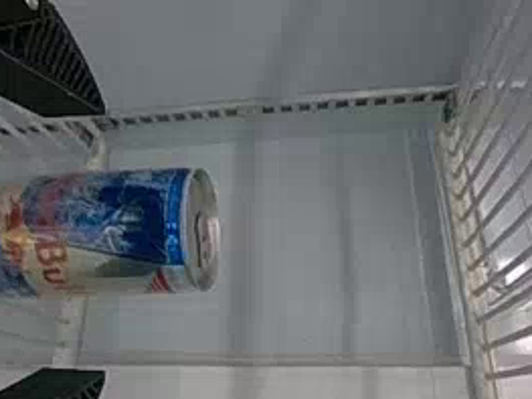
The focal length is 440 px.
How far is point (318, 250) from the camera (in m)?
0.34
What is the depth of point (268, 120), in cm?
34.9
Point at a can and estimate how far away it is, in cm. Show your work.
Position in the image: (98, 231)
Edges: (55, 176), (58, 293)
Size in the image = √((58 − 55)² + (293 − 176)²) = 117 px
True size ≈ 4.8 cm
Depth = focal length × true size / size in the image = 440 × 4.8 / 117 = 18.1 cm
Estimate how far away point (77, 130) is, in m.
0.34
